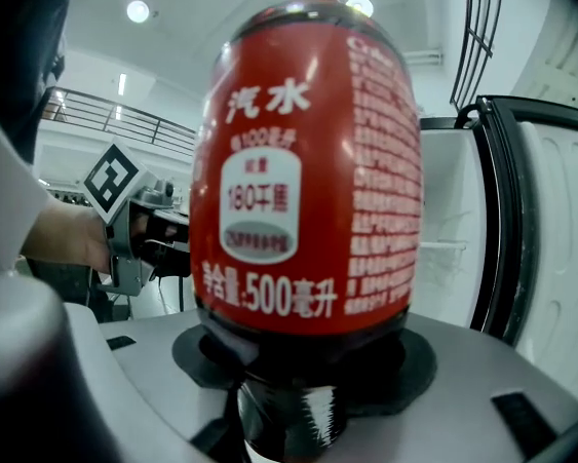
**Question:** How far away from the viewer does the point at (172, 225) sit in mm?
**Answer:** 154

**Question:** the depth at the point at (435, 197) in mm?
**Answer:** 253

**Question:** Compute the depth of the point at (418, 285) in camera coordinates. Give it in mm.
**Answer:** 296

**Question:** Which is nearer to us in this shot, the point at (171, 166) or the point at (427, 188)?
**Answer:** point at (427, 188)

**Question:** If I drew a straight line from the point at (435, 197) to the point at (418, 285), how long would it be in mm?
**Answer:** 215

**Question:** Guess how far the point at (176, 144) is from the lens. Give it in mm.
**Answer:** 3457

